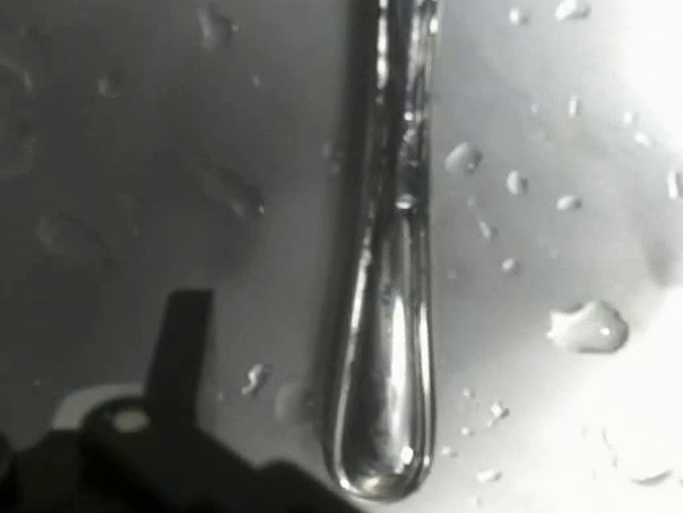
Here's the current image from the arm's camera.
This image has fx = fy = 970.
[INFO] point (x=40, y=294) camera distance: 182 millimeters.
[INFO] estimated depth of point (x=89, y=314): 184 millimeters.
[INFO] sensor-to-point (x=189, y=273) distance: 179 millimeters.
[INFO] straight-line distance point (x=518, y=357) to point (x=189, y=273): 64 millimeters.
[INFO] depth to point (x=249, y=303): 182 millimeters.
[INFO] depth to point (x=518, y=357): 185 millimeters.
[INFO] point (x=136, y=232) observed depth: 176 millimeters.
